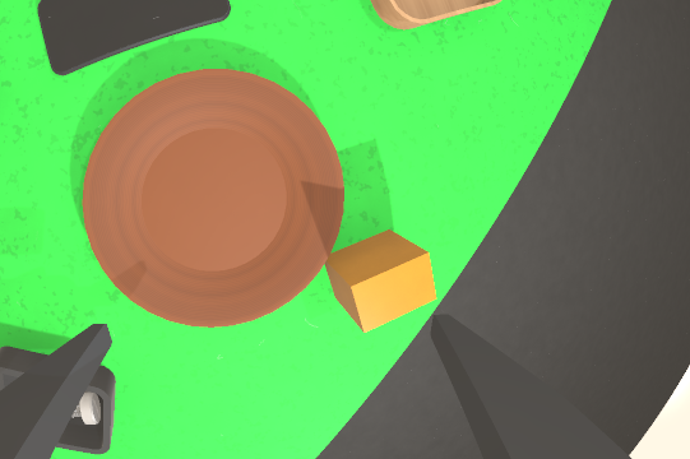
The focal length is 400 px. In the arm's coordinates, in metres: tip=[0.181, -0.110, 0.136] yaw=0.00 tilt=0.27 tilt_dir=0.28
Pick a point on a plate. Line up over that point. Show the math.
Plate: pixel (213, 198)
Spot straight below the gripper: (213, 188)
Error right in the picture ≈ -0.001 m
Error up in the picture ≈ -0.007 m
Picture right, in the arm's axes = (cos(yaw), sin(yaw)) = (cos(0.00), sin(0.00)) = (1.000, 0.000)
Picture up, in the arm's axes = (-sin(yaw), cos(yaw)) = (0.000, 1.000)
Move = error right * picture right + error up * picture up = -0.001 * (1.000, 0.000) + (-0.007) * (0.000, 1.000) = (-0.001, -0.007) m
New position = tip + move = (0.181, -0.110) + (-0.001, -0.007) = (0.180, -0.117) m
Length of the move = sqrt((-0.001)^2 + (-0.007)^2) = 0.007 m
Already lined up (within 0.02 m)? 0.007 < 0.02, so yes
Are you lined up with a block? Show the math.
Block: pixel (380, 278)
Spot straight below the gripper: (213, 188)
Error right in the picture ≈ 0.111 m
Error up in the picture ≈ -0.065 m
Picture right, in the arm's axes = (cos(yaw), sin(yaw)) = (cos(0.00), sin(0.00)) = (1.000, 0.000)
Picture up, in the arm's axes = (-sin(yaw), cos(yaw)) = (0.000, 1.000)
Move = error right * picture right + error up * picture up = 0.111 * (1.000, 0.000) + (-0.065) * (0.000, 1.000) = (0.111, -0.065) m
New position = tip + move = (0.181, -0.110) + (0.111, -0.065) = (0.292, -0.175) m
Length of the move = sqrt(0.111^2 + (-0.065)^2) = 0.129 m
Lined up (within 0.02 m)? 0.129 >= 0.02, so no
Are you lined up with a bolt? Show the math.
Bolt: pixel (88, 408)
Spot straight below the gripper: (213, 188)
Error right in the picture ≈ -0.139 m
Error up in the picture ≈ -0.170 m
Picture right, in the arm's axes = (cos(yaw), sin(yaw)) = (cos(0.00), sin(0.00)) = (1.000, 0.000)
Picture up, in the arm's axes = (-sin(yaw), cos(yaw)) = (0.000, 1.000)
Move = error right * picture right + error up * picture up = -0.139 * (1.000, 0.000) + (-0.170) * (0.000, 1.000) = (-0.139, -0.170) m
New position = tip + move = (0.181, -0.110) + (-0.139, -0.170) = (0.042, -0.280) m
Length of the move = sqrt((-0.139)^2 + (-0.170)^2) = 0.220 m
Lined up (within 0.02 m)? 0.220 >= 0.02, so no
